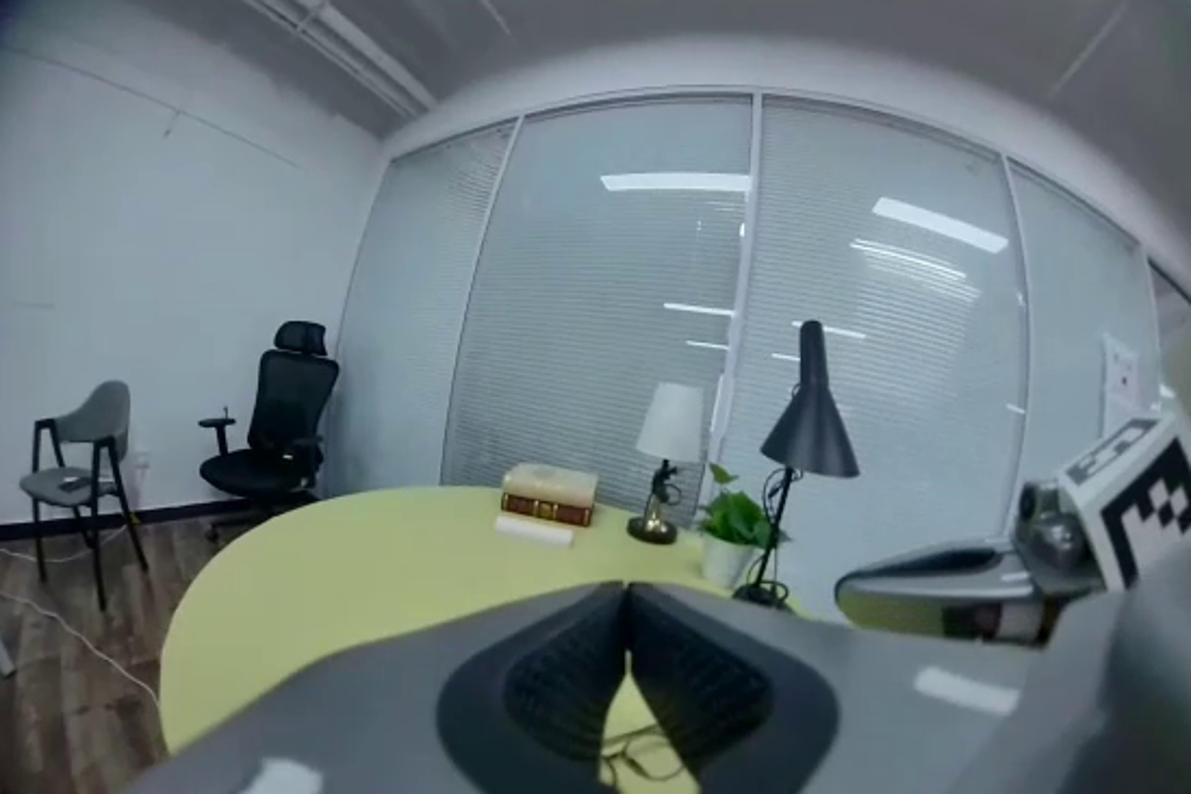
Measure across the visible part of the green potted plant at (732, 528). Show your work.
True size ~ 12.5 cm
Edges: (701, 523), (768, 535)
Size in pixels = sqrt((768 - 701)**2 + (535 - 523)**2) = 68 px
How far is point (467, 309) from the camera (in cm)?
130.0
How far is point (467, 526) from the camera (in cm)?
63.1
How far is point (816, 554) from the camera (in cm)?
89.7
